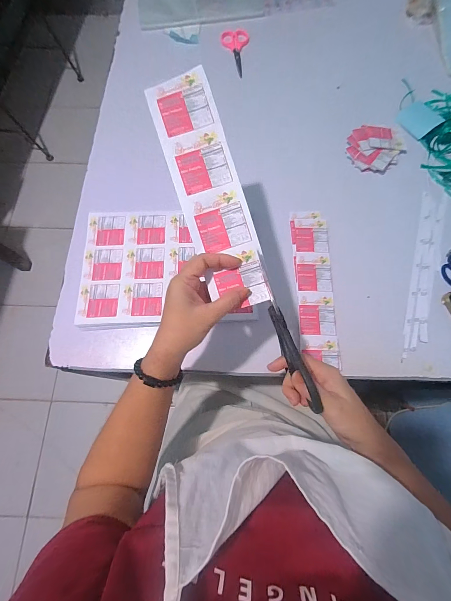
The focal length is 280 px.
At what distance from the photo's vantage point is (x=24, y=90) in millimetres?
1633

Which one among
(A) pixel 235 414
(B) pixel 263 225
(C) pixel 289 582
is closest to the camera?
(C) pixel 289 582

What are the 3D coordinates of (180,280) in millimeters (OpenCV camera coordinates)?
(-49, -22, 306)

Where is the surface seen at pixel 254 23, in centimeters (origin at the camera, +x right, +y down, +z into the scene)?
(7.1, -68.8, 69.3)

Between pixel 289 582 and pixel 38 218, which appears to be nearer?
pixel 289 582

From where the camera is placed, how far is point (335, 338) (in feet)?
1.461

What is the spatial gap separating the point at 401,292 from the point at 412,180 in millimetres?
238

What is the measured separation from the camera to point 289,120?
0.607m

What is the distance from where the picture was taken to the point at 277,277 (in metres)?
0.489

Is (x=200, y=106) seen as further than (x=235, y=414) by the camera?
No

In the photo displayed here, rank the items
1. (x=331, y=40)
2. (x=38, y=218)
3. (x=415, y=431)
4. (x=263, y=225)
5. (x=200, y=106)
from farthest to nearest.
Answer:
(x=38, y=218) > (x=415, y=431) > (x=331, y=40) > (x=263, y=225) > (x=200, y=106)

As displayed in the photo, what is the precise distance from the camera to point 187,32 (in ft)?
2.264

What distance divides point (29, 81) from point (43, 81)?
4.25 inches

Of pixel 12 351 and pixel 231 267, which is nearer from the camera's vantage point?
pixel 231 267

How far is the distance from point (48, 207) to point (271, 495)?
181.0 cm

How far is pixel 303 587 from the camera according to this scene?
0.641 ft

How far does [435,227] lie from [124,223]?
563 millimetres

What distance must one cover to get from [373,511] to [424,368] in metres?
0.278

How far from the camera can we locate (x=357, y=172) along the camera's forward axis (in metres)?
0.554

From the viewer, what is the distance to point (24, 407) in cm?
119.3

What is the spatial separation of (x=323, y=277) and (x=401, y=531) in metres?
0.344

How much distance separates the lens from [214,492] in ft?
0.797

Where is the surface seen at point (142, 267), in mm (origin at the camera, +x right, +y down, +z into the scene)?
(-143, -57, 483)
